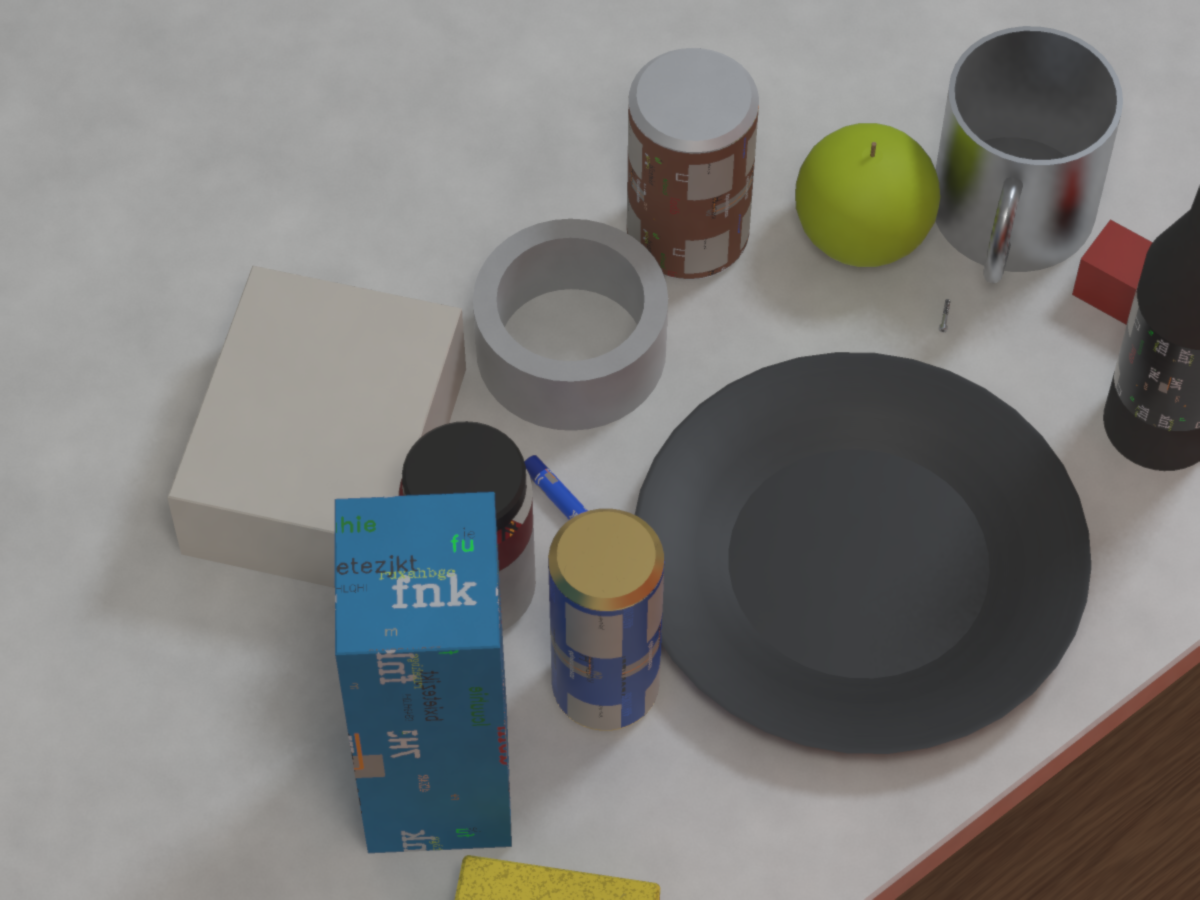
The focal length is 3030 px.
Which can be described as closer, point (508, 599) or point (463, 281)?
point (508, 599)

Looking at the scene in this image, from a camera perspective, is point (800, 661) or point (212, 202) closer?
point (800, 661)

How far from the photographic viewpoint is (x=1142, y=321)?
1470mm

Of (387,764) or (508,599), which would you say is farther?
(508,599)

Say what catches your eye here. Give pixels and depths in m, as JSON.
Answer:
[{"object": "can", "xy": [605, 618], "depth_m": 1.376}, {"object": "battery", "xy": [553, 487], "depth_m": 1.540}]

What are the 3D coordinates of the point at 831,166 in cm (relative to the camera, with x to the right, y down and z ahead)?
(12.0, -14.7, 157.5)

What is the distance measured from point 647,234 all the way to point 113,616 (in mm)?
341

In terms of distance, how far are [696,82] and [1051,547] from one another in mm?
294

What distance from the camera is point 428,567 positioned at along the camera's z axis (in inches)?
50.72

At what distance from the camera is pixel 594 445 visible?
1.565 metres

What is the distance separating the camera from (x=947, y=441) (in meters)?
1.554

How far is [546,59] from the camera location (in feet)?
5.555

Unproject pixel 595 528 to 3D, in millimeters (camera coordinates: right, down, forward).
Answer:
(-2, 36, 1386)

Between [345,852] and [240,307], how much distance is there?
0.937 feet

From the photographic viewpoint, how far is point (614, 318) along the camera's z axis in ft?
5.265

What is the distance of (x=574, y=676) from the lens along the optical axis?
1.436 m

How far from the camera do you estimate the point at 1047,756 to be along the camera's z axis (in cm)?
147.4

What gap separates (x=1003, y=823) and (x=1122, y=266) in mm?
833
